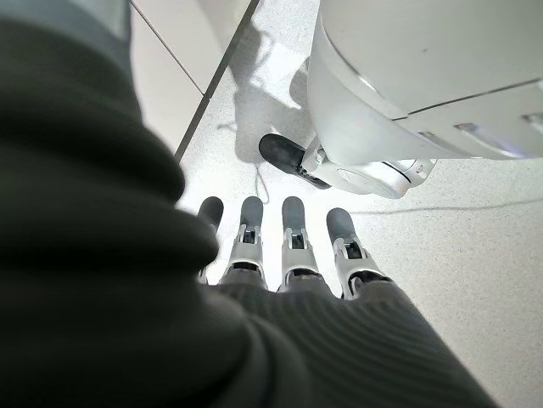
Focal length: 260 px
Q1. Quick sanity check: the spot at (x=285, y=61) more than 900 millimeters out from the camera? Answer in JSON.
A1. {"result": false}

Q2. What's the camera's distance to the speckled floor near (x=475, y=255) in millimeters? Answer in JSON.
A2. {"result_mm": 588}

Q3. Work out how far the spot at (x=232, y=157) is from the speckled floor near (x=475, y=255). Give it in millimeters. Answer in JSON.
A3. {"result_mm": 566}

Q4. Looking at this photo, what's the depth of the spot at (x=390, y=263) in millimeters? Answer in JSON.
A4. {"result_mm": 577}

